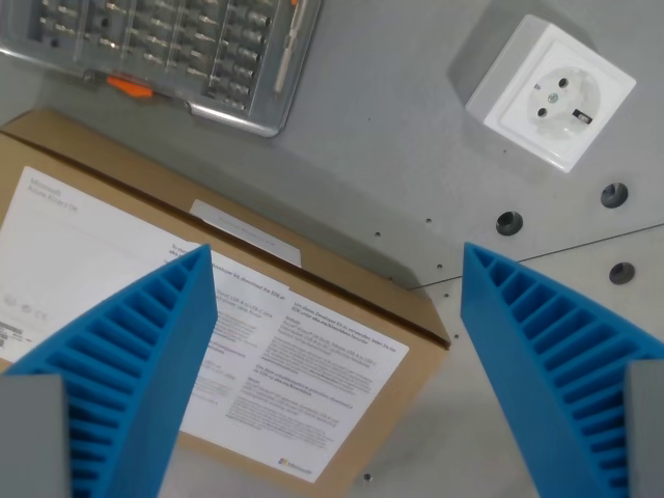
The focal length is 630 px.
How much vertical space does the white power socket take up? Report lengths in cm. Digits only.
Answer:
4.9
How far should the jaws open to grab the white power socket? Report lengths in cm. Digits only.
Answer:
7.3
